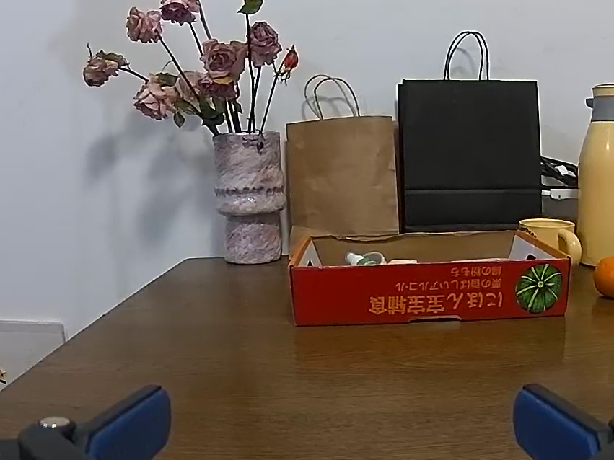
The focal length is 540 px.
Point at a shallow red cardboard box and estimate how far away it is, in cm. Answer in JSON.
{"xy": [469, 275], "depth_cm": 60.0}
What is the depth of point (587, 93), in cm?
100.9
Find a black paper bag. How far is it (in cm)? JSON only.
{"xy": [469, 138], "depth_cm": 93.1}
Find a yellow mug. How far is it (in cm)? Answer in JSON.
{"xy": [565, 233], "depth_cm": 80.6}
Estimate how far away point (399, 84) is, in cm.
102.4
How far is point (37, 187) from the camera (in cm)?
108.8
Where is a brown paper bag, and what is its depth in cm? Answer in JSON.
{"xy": [340, 161], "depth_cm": 99.6}
